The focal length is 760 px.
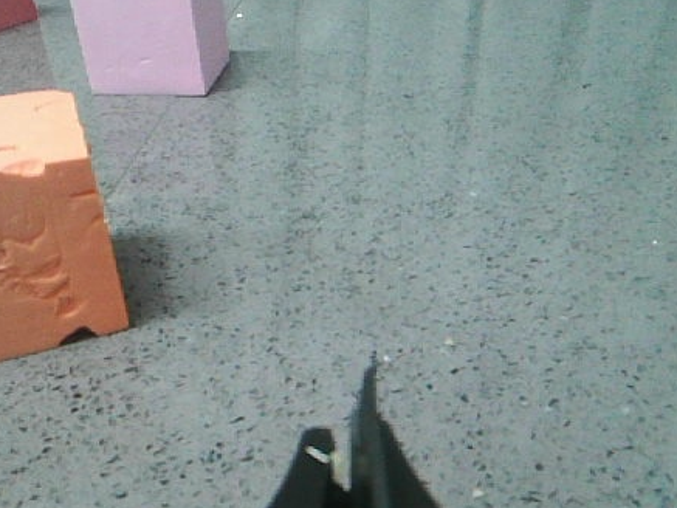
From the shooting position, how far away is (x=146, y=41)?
398 mm

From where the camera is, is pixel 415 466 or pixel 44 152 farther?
pixel 44 152

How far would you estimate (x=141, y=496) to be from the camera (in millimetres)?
183

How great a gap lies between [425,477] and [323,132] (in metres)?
0.216

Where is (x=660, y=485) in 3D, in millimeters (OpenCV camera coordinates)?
(76, 55, 181)

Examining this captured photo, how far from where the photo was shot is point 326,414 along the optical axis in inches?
8.05

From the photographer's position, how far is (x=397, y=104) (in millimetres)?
395

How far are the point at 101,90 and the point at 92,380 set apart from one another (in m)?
0.240

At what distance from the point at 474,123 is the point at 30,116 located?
0.211 meters

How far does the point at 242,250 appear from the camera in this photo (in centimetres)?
27.7

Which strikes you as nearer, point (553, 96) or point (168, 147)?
point (168, 147)

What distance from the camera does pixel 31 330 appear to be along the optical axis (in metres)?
0.225

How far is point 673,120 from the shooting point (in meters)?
0.365

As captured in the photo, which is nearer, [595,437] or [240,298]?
[595,437]

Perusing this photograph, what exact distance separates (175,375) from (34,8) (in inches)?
16.72

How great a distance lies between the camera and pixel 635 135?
352mm

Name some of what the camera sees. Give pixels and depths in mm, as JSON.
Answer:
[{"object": "pink cube", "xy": [146, 22], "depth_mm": 393}, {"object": "grey speckled table", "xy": [541, 231], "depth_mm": 282}]

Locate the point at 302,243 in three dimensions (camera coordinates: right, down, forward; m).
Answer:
(-0.013, -0.004, 0.280)
